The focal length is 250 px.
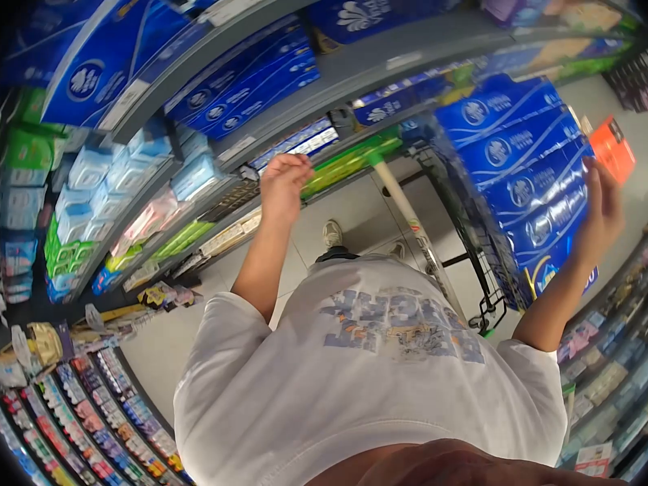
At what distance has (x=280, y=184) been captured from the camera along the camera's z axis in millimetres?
361

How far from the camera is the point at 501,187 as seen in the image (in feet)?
1.03

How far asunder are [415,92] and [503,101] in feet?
1.63

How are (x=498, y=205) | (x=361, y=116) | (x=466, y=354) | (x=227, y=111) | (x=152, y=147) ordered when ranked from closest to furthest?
1. (x=466, y=354)
2. (x=498, y=205)
3. (x=152, y=147)
4. (x=227, y=111)
5. (x=361, y=116)

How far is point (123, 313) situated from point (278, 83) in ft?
3.82

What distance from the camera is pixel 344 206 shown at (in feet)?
4.73

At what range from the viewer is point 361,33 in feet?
1.54

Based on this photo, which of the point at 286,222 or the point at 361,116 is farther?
the point at 361,116

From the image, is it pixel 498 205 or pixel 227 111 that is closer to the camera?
pixel 498 205

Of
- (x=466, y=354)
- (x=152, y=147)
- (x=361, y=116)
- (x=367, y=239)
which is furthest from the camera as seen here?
(x=367, y=239)

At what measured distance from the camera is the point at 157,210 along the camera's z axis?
56.4 cm

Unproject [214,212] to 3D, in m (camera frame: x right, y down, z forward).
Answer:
(-0.456, -0.127, 0.964)

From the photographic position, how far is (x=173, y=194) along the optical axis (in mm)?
623

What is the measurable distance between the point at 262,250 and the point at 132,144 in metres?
0.35

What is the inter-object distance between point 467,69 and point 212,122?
0.85 m

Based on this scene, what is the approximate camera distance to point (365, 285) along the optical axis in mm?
358

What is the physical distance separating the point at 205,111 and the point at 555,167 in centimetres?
70.3

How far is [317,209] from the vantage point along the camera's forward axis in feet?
4.80

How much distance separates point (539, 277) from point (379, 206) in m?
1.08

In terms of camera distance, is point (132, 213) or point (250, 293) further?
point (132, 213)

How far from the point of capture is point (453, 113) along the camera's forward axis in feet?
1.05

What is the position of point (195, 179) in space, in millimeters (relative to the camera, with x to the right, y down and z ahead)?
(-351, -172, 603)

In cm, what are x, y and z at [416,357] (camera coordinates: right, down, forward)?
(9.6, 12.1, 23.0)
